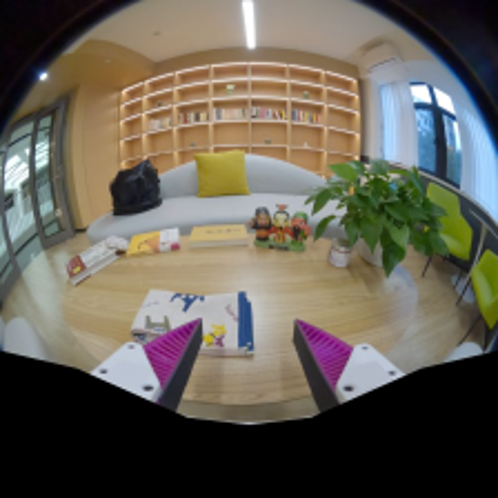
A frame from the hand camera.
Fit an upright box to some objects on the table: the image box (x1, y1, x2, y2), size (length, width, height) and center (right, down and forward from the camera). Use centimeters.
- white and blue book: [131, 289, 253, 356], [23.9, 13.0, 3.3], [-11.4, 14.6, 36.1] cm

